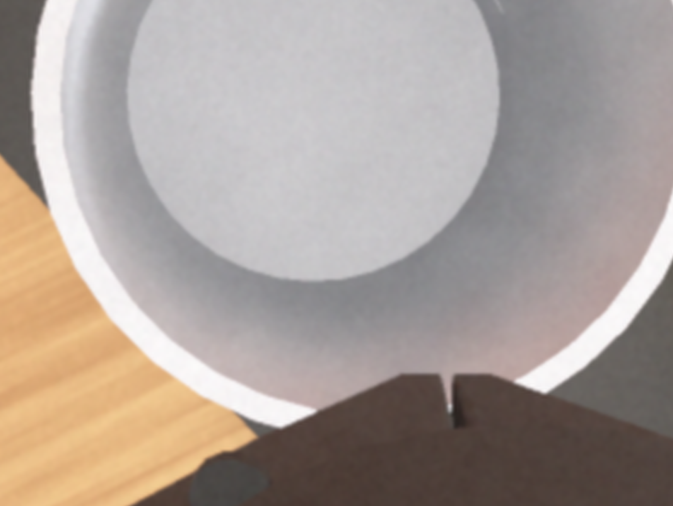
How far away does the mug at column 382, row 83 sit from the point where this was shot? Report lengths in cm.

roughly 25.0 centimeters

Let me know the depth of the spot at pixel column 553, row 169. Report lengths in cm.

roughly 20.5 centimeters

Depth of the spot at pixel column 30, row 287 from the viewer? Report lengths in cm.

roughly 25.6 centimeters

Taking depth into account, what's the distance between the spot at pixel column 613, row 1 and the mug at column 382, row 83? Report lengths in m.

roughly 0.086 meters

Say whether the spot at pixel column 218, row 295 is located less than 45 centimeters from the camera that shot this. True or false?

true

